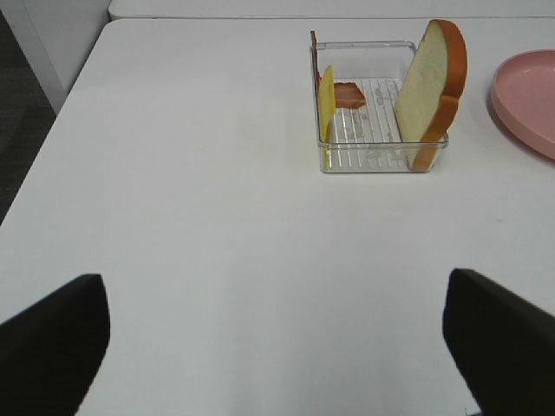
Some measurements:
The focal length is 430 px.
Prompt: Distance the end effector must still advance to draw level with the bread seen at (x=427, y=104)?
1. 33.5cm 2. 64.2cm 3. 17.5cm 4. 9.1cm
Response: 1. 33.5cm

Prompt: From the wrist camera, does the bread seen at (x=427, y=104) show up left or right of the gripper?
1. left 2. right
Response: 2. right

